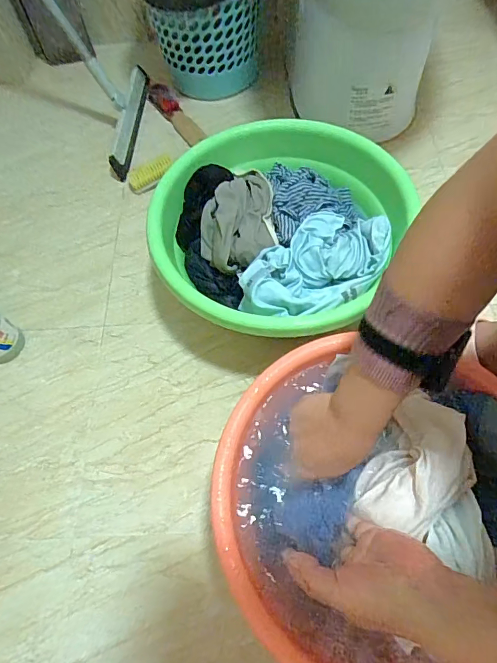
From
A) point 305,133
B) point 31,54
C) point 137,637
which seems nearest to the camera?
point 137,637

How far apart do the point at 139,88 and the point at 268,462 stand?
2.597ft

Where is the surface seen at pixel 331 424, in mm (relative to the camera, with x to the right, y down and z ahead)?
(84, 94, 421)

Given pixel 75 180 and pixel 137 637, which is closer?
pixel 137 637

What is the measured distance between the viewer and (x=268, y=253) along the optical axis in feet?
1.83

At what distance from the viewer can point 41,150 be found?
84.1 cm

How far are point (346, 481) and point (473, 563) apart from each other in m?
0.13

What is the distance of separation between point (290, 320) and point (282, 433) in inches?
5.19

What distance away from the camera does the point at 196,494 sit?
1.740 ft

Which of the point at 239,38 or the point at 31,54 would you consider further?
the point at 31,54

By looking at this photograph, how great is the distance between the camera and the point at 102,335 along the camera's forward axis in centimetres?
64.0

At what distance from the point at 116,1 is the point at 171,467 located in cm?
97.0

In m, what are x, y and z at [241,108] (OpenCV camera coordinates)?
(-0.013, -0.456, 0.853)

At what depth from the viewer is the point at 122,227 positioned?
0.73 m

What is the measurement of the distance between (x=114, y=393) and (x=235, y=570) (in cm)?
30.4

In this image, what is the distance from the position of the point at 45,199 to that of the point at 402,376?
714mm

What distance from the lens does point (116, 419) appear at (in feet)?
1.90

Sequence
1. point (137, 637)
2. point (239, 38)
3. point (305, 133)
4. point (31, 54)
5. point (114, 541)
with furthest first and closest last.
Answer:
1. point (31, 54)
2. point (239, 38)
3. point (305, 133)
4. point (114, 541)
5. point (137, 637)

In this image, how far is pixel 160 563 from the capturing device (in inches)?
19.45

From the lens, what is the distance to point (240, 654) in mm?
451

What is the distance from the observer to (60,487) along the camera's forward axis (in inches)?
21.27

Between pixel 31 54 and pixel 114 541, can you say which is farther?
pixel 31 54

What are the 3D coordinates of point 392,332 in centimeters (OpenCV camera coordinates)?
(11.9, 0.1, 34.4)
